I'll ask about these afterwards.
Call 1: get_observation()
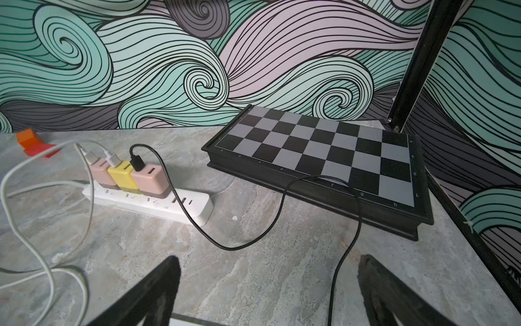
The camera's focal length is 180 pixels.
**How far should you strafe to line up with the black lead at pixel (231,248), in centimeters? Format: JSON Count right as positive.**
{"right_cm": -4.7}

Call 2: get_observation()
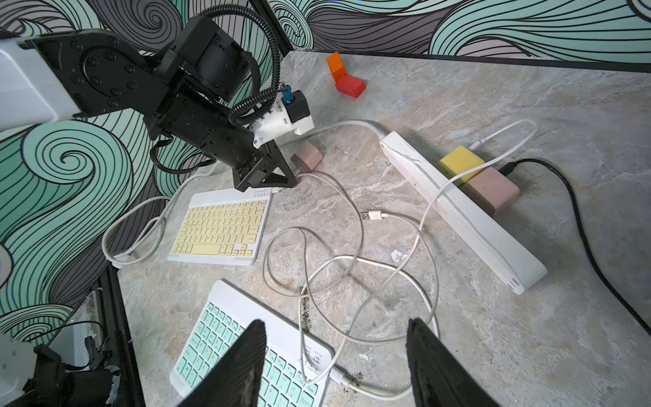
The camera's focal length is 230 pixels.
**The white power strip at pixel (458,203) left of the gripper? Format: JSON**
{"answer": false}

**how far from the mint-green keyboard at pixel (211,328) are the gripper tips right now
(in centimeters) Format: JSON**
{"answer_cm": 35.6}

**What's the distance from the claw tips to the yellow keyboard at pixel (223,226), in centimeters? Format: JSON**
{"answer_cm": 41.7}

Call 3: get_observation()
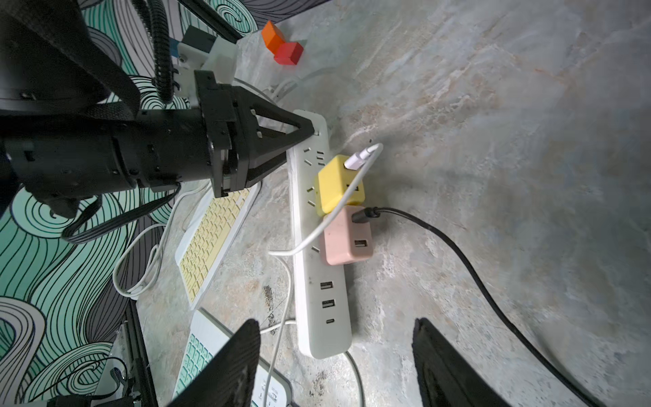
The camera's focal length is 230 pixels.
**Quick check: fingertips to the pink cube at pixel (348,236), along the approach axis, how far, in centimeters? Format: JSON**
{"answer_cm": 8.8}

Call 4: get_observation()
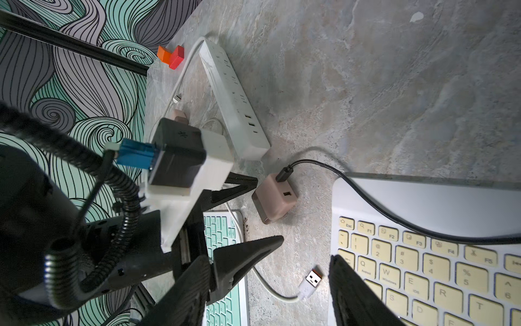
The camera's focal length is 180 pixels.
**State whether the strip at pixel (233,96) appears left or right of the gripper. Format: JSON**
{"answer": "left"}

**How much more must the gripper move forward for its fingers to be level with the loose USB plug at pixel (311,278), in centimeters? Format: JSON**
{"answer_cm": 6.4}

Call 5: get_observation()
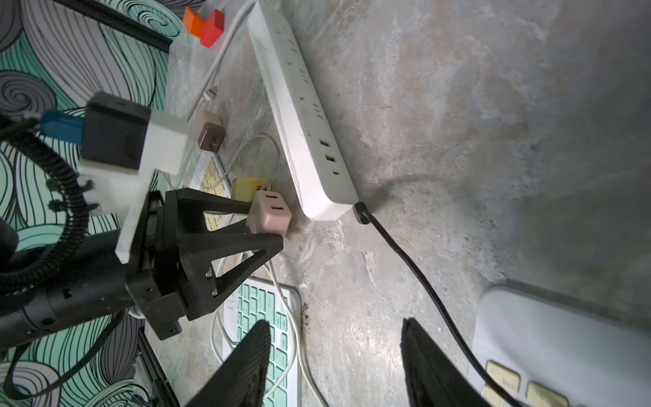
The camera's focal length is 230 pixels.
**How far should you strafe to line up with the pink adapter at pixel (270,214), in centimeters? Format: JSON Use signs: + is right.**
{"right_cm": -5.8}

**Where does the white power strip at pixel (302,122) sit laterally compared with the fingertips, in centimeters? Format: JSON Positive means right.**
{"right_cm": -2.4}

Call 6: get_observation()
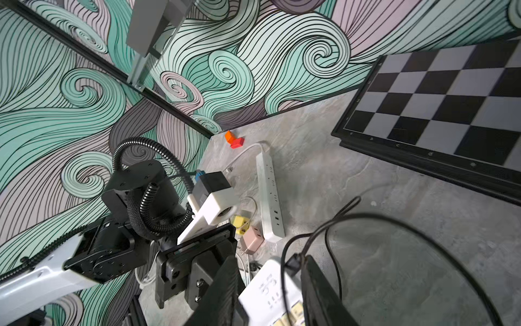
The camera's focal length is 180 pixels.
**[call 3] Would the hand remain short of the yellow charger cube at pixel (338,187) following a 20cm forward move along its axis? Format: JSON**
{"answer": false}

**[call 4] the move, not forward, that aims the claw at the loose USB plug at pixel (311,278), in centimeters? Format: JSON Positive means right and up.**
{"right_cm": 4.9, "up_cm": -10.8}

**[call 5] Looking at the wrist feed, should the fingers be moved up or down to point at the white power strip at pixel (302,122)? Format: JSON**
{"answer": "up"}

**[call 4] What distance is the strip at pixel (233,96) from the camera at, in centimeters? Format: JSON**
{"answer_cm": 26.0}

